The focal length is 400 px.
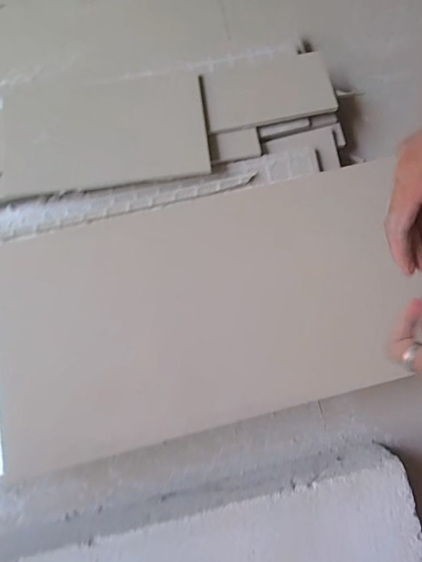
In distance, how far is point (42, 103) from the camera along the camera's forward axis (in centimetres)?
43.1

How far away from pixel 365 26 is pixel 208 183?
32.5cm

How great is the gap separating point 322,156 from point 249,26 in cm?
21.9

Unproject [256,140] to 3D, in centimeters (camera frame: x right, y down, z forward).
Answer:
(5.1, -15.6, 42.0)

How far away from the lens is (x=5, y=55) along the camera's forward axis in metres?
0.526

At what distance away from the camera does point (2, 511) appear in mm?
452

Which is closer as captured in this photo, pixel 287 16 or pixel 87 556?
pixel 87 556

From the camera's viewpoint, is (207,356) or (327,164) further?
(327,164)

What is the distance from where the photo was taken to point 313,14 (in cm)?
48.7

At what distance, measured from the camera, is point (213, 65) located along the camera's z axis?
44.6 centimetres

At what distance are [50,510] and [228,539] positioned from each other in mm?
195

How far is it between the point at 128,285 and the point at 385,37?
47.2 cm

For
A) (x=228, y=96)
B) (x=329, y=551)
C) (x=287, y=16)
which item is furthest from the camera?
(x=287, y=16)

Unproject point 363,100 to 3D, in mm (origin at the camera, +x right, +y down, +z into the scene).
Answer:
(198, -234, 475)

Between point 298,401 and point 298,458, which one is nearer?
point 298,401

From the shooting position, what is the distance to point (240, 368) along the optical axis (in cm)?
36.5

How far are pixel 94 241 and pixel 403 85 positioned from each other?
0.435m

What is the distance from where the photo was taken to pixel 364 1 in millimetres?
491

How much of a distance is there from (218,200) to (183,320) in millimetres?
122

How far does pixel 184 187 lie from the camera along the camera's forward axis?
0.424 meters

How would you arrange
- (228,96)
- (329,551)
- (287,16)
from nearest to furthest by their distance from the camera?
1. (329,551)
2. (228,96)
3. (287,16)

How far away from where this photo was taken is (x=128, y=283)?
373mm

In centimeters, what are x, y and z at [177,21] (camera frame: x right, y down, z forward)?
(-4.5, -35.0, 50.9)
